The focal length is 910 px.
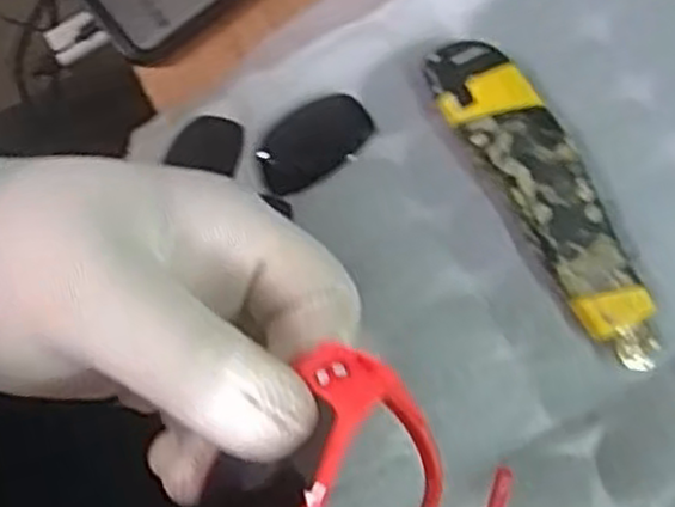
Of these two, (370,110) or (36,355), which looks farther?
(370,110)

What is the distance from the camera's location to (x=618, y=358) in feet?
1.285

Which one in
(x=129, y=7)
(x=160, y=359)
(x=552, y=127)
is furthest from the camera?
(x=129, y=7)

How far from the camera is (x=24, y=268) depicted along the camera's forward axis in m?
0.204

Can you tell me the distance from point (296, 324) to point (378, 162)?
19.1 cm

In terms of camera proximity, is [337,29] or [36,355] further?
[337,29]

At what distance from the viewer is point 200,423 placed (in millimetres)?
200

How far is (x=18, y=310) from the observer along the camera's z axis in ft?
0.658

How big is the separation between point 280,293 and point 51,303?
57 mm

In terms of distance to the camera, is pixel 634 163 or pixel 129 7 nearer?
pixel 634 163

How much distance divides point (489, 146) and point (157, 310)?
0.226m

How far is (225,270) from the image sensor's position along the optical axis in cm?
22.6

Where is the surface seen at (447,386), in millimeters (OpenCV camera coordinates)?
(47, 57, 393)

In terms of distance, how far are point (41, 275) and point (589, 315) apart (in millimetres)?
254

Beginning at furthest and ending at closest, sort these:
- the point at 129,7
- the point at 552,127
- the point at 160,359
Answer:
the point at 129,7, the point at 552,127, the point at 160,359

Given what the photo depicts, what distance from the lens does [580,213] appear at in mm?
392

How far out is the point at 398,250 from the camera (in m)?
0.400

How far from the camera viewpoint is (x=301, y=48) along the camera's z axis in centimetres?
42.7

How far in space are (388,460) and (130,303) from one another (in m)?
0.216

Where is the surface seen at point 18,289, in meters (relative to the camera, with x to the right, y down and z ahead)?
(-0.072, 0.008, 0.202)

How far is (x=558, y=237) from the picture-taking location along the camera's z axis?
0.390 metres

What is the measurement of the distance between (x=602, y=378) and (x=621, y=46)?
0.498ft

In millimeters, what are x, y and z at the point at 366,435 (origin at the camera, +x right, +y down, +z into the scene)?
(12, 77, 386)
